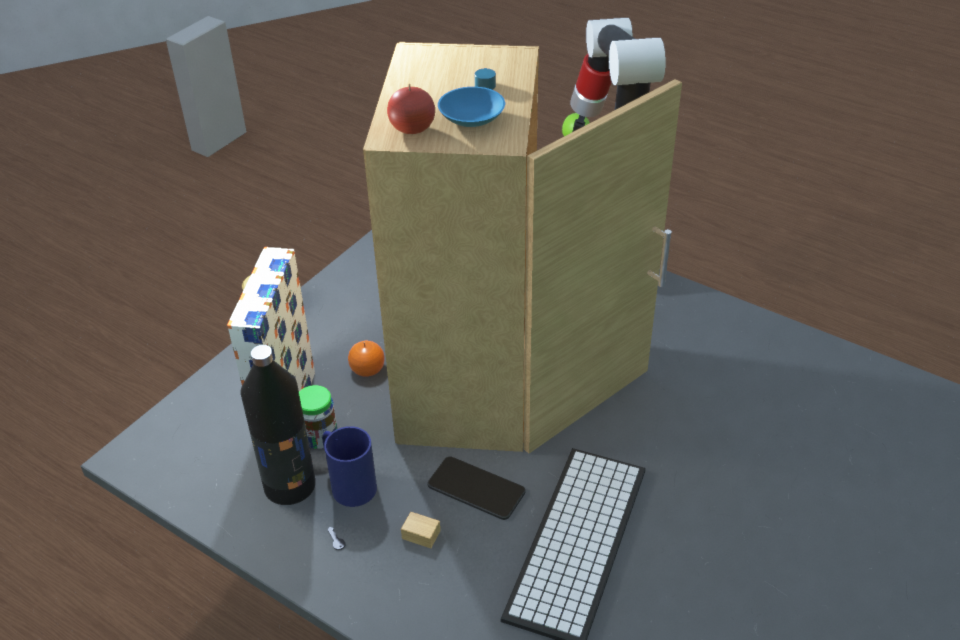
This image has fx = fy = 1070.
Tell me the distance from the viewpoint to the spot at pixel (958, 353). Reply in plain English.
The depth is 3.11 m.
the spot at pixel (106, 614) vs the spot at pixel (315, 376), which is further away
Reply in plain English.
the spot at pixel (106, 614)
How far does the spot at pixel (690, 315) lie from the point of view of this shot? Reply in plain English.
It's about 2.12 m away.
